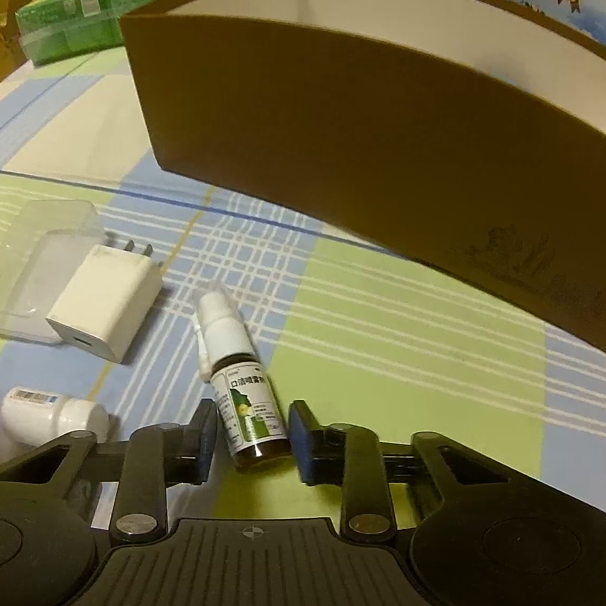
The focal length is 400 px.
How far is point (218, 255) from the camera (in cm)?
22.4
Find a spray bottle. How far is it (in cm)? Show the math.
Location: (248, 410)
Opposite edges: (211, 384), (261, 364)
Apparent span = √((261 − 211)² + (384 − 364)²) = 54 px
True span ≈ 2.2 cm
Depth = focal length × true span / apparent span = 400 × 2.2 / 54 = 16.3 cm
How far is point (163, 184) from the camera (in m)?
0.259
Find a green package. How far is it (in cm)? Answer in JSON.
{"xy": [74, 17], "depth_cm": 36.0}
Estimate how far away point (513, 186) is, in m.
0.139
